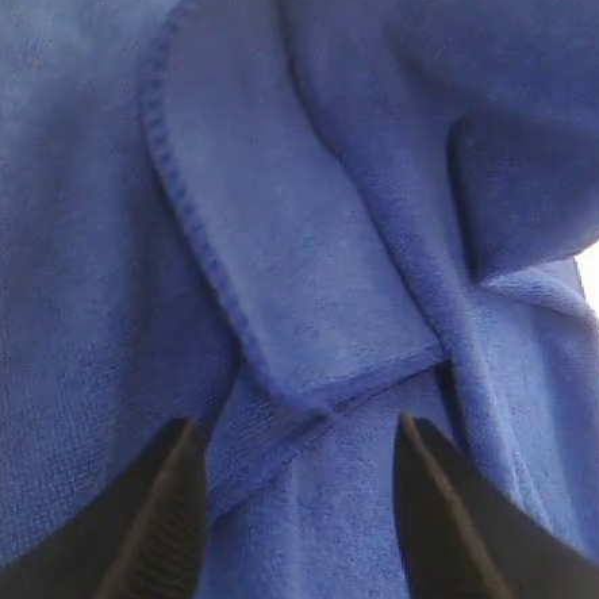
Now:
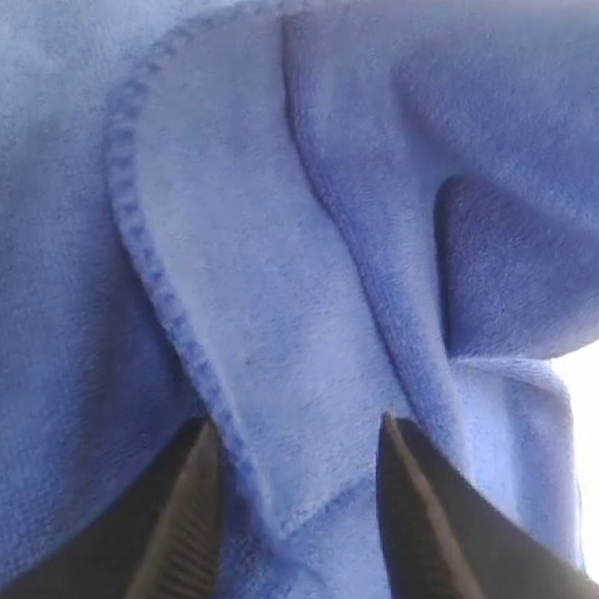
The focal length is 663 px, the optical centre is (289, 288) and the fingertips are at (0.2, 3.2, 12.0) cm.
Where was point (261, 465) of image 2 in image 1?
[281, 348]
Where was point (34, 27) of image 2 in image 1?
[71, 14]
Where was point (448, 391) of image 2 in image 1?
[456, 301]
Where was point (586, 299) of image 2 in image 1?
[591, 197]
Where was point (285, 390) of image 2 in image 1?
[302, 293]
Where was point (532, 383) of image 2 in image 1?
[557, 309]
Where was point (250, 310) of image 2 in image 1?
[267, 232]
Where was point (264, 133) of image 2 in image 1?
[271, 88]
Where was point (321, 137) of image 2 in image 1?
[321, 88]
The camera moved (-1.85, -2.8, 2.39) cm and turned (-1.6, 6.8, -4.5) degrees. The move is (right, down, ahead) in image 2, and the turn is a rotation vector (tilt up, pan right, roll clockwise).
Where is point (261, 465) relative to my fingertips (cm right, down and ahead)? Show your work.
In image 1: (281, 348)
Lens distortion: small
Corrected for the turn = (281, 348) rotated by (1.6, -6.8, 4.5) degrees = (198, 326)
Disparity in y = 326 − 465 = -139 px
Pixels from centre = 326 − 288 = 38 px
Depth = (focal length × move down − pixels from centre × move ahead) / disparity = (663 × (-2.8) − 38 × 2.39) / (-139) = (-1856.4 − 90.82) / (-139) = -1947.22 / (-139) = 14.0 cm
Right of the camera = (x − centre x) × depth / focal length = (261 − 289) × 14.0 / 663 = -0.6 cm
Down from the camera = (y − centre y) × depth / focal length = (465 − 288) × 14.0 / 663 = 3.7 cm
Offset = (right, down, depth) − fingertips = (-0.6, 3.7, 14.0) − (0.2, 3.2, 12.0) = (-0.8, 0.5, 2.0) cm
Between the fingers? no
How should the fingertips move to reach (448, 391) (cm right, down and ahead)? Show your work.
In image 1: (456, 301)
Lens distortion: small
Corrected for the turn = (456, 301) rotated by (1.6, -6.8, 4.5) degrees = (374, 292)
Disparity in y = 292 − 391 = -99 px
Pixels from centre = 292 − 288 = 4 px
Depth = (focal length × move down − pixels from centre × move ahead) / disparity = (663 × (-2.8) − 4 × 2.39) / (-99) = (-1856.4 − 9.56) / (-99) = -1865.96 / (-99) = 18.8 cm
Right of the camera = (x − centre x) × depth / focal length = (448 − 289) × 18.8 / 663 = 4.5 cm
Down from the camera = (y − centre y) × depth / focal length = (391 − 288) × 18.8 / 663 = 2.9 cm
Offset = (right, down, depth) − fingertips = (4.5, 2.9, 18.8) − (0.2, 3.2, 12.0) = (4.3, -0.3, 6.8) cm
Between the fingers? no
